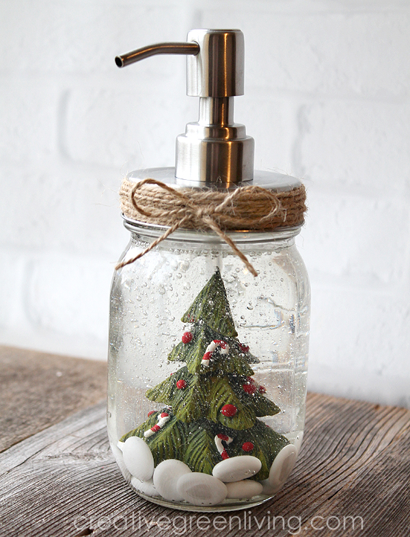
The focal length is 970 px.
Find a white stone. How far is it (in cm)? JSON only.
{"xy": [201, 489], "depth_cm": 38.9}
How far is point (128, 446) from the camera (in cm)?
40.3
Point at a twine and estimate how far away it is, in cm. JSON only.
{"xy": [211, 211], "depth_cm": 37.5}
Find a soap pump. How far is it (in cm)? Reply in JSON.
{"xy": [223, 303], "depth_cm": 39.5}
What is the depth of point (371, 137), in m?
0.52
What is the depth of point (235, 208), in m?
0.38
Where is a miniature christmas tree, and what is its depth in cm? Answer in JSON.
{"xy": [211, 394], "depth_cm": 38.9}
